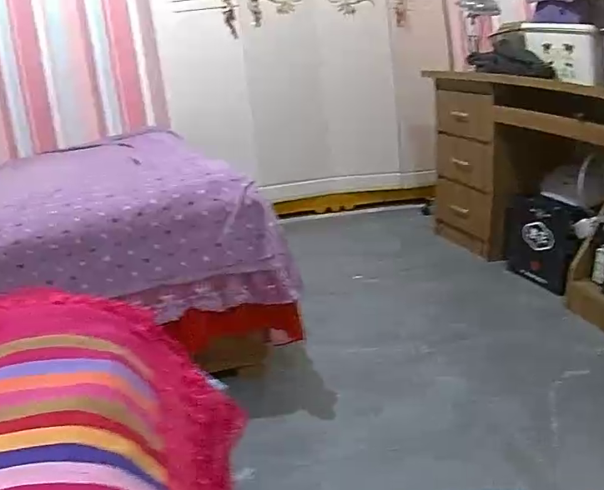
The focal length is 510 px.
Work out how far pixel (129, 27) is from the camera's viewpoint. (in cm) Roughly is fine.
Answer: 266 centimetres
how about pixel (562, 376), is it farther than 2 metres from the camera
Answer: Nope
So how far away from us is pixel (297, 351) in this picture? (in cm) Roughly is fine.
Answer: 138 centimetres
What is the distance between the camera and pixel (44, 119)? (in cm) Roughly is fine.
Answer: 261 centimetres
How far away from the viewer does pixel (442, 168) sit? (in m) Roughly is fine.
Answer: 2.21 metres
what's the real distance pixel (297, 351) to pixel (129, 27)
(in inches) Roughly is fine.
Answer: 87 inches
